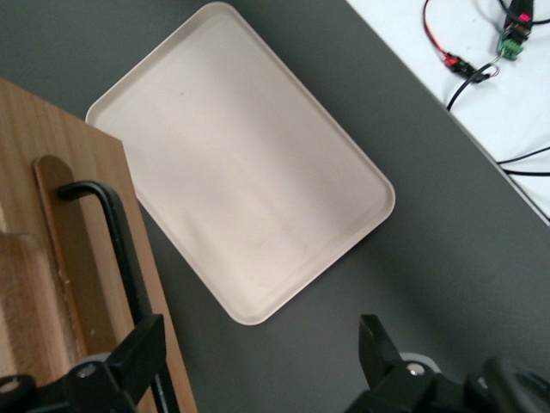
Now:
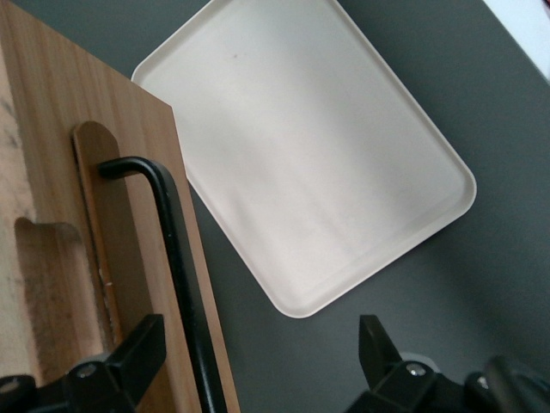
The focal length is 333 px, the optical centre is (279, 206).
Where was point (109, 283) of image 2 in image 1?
[67, 281]
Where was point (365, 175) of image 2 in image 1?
[302, 191]
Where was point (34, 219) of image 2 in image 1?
[5, 230]
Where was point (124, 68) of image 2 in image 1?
[79, 108]
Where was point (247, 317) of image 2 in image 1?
[205, 330]
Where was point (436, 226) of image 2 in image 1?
[365, 231]
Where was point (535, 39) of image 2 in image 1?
[427, 72]
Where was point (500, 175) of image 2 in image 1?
[413, 183]
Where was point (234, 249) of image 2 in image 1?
[189, 267]
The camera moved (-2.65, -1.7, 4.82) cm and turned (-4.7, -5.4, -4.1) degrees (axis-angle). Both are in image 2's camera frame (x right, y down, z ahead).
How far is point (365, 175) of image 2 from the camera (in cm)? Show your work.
Match in image 1: (302, 191)
Lens distortion: small
With the camera's turn undone = (302, 191) rotated by (4.7, 5.4, 4.1) degrees = (336, 166)
Disparity in x = 336 - 365 = -29 px
Pixels from centre = 336 - 279 = 57 px
Depth = (focal length * move right - pixels from centre * move ahead) / disparity = (333 * (-2.65) - 57 * 4.82) / (-29) = (-882.45 - 274.74) / (-29) = -1157.19 / (-29) = 39.9 cm
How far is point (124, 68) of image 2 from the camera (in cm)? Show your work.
Match in image 1: (79, 108)
Lens distortion: small
With the camera's turn undone = (79, 108) rotated by (4.7, 5.4, 4.1) degrees = (123, 70)
Disparity in y = 70 - 68 = 2 px, too small to triangulate
Depth by eye: about 44.1 cm
